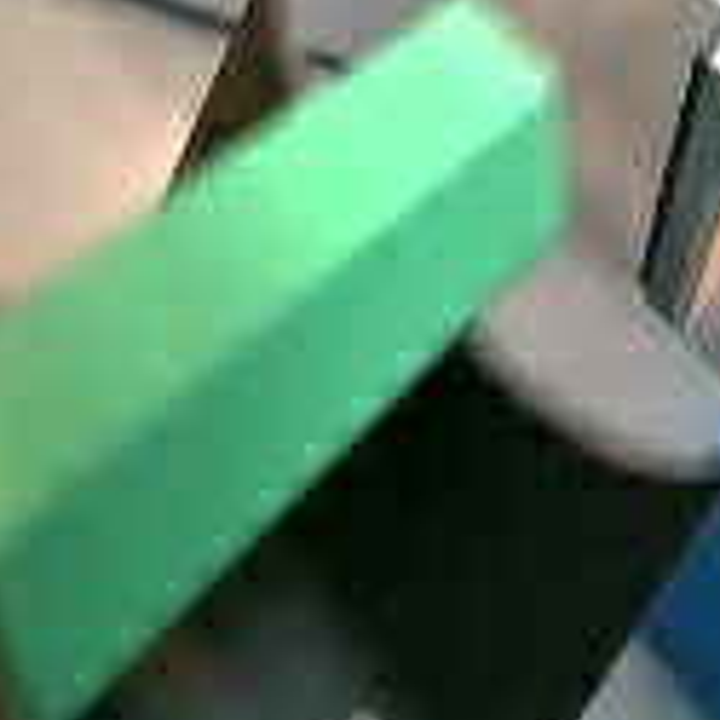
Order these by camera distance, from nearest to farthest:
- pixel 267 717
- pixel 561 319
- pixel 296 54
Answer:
pixel 267 717, pixel 296 54, pixel 561 319

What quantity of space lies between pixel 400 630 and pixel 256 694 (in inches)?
1.21

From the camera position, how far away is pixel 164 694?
147mm

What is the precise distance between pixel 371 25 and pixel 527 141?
39.8cm

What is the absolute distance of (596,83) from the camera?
22.76 inches

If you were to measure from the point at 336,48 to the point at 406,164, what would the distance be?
37.2 cm

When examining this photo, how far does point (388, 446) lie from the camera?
17.5 centimetres

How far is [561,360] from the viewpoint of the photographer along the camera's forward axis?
1.291 ft

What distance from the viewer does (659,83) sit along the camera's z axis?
0.560 m

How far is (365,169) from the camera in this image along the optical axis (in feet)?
0.428

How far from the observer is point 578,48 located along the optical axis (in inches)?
23.00

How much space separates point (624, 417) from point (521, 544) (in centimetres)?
24.7

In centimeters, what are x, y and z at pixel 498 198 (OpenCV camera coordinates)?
(2.2, -1.9, 14.2)

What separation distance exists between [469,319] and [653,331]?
1.357 feet

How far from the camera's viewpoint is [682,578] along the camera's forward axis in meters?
0.261

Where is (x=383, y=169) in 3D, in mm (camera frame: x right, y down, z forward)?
(4, -21, 131)

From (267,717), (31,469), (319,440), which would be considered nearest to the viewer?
(31,469)

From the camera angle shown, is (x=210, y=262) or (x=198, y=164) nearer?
(x=210, y=262)

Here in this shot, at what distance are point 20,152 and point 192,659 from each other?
131 millimetres

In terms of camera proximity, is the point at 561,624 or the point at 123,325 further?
the point at 561,624

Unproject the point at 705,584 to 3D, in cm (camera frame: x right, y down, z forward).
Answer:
(9.9, 4.8, 25.7)

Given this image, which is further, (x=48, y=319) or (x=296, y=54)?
(x=296, y=54)

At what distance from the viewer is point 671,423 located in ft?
1.396
